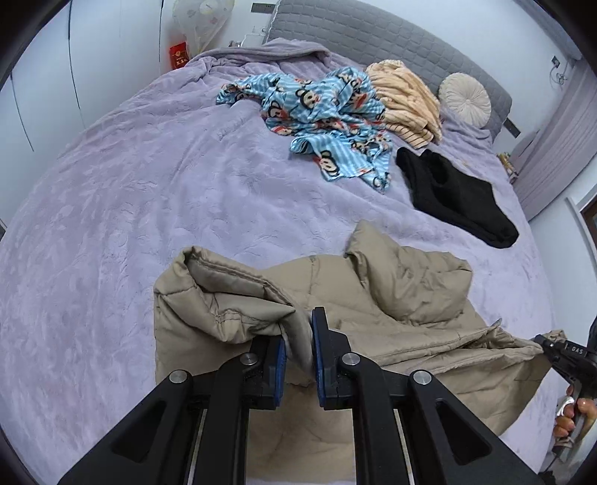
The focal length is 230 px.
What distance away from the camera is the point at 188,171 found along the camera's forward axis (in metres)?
0.373

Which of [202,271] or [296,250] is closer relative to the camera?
[202,271]

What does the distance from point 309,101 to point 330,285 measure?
410 millimetres

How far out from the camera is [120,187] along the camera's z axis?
0.989 feet

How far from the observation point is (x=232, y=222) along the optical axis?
34.6cm

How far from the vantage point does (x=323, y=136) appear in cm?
41.5

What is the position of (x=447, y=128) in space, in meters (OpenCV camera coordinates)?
(0.722, -0.621, 0.842)

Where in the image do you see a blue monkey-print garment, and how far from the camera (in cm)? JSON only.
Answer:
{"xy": [324, 111], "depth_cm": 45.4}

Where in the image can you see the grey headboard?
(373,33)

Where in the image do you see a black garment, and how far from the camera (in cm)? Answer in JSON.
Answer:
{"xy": [459, 197], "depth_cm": 48.7}

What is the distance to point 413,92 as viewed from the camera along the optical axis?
0.640m

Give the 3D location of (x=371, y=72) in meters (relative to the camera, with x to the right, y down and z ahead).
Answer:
(0.286, -0.750, 0.695)

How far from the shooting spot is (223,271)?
9.5cm

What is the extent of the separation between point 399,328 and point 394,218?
223 millimetres

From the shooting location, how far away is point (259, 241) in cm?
34.1

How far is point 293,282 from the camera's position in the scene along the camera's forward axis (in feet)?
0.934

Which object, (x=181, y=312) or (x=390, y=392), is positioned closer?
(x=390, y=392)

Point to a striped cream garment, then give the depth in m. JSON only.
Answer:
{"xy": [406, 97], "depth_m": 0.648}

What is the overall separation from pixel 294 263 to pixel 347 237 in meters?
0.125

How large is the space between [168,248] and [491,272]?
0.718 metres

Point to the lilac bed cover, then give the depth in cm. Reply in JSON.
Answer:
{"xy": [149, 186], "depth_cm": 31.9}

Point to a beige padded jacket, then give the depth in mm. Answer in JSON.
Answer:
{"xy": [392, 291], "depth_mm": 301}

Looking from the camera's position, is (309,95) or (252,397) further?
(309,95)
